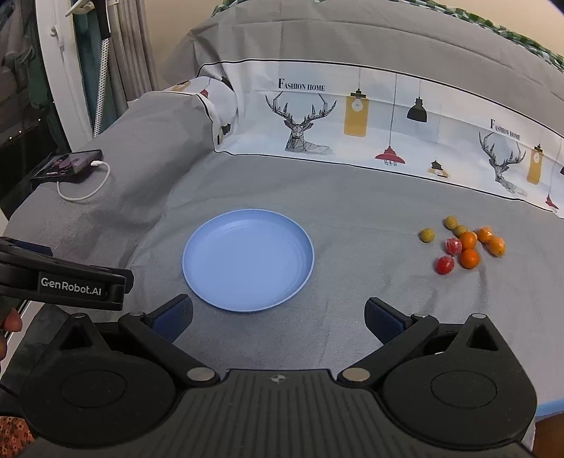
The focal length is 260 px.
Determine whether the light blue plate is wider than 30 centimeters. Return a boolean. false
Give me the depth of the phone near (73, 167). Estimated at 32.0 centimeters.
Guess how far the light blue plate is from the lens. It's about 41.0 centimeters away.
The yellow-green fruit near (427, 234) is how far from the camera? 42.5 centimeters.
